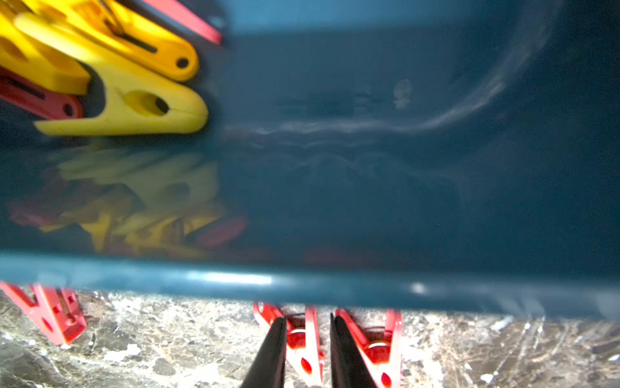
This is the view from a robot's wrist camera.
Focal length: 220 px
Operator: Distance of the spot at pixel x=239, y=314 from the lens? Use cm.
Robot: The camera is 12.2 centimetres from the spot at pixel x=239, y=314.
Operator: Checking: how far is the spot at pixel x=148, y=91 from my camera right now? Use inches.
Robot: Depth: 2.8 inches.
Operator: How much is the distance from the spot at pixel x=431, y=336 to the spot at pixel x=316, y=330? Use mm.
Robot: Roughly 60 millimetres in a straight line.
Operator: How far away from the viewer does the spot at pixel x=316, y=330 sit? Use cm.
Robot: Approximately 11.1 centimetres.
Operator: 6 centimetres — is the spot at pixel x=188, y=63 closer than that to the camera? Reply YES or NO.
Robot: NO
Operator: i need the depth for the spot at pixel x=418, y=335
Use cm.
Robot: It's about 11.4 centimetres away.
